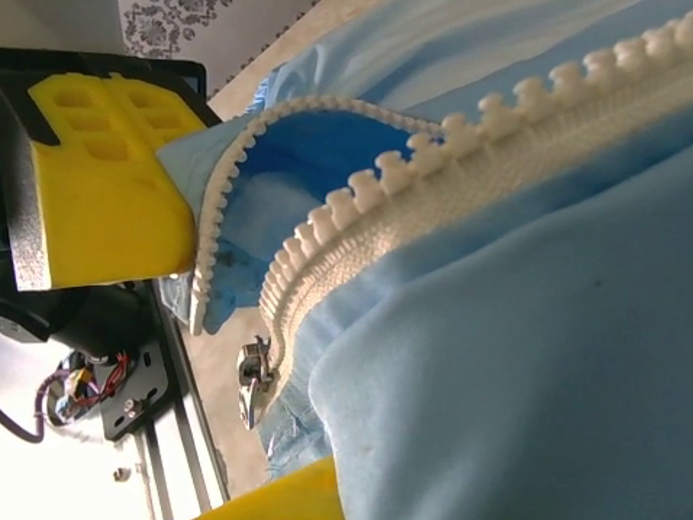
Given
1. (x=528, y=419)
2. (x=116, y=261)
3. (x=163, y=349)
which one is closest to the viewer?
(x=528, y=419)

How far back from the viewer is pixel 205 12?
0.683 metres

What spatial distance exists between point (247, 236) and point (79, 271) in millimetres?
39

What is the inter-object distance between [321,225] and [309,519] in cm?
3.7

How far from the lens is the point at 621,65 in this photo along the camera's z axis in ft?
0.226

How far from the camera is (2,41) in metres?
0.165

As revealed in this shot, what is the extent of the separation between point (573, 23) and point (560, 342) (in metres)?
0.341

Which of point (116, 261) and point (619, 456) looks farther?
point (116, 261)

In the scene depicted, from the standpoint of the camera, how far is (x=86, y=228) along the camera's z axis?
4.89 inches

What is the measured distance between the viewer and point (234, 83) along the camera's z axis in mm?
656

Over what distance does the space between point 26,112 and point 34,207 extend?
24mm

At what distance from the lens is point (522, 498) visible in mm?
59

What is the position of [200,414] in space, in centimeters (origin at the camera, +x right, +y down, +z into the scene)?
(-10.5, 11.2, 41.2)

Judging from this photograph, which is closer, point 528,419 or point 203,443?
point 528,419

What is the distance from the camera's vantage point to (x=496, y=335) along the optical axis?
64mm

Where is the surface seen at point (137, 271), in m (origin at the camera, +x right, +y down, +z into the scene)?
(-0.047, 0.003, 0.128)

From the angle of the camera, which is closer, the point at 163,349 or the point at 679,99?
the point at 679,99

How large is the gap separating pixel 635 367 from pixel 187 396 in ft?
1.332

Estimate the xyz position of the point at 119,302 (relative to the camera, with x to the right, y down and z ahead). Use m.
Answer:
(-0.186, 0.035, 0.470)

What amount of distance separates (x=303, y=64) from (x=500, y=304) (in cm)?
40.8

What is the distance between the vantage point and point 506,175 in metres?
0.069

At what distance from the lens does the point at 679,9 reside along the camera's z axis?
28.9cm

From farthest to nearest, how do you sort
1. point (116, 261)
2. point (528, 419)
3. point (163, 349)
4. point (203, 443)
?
point (163, 349) → point (203, 443) → point (116, 261) → point (528, 419)
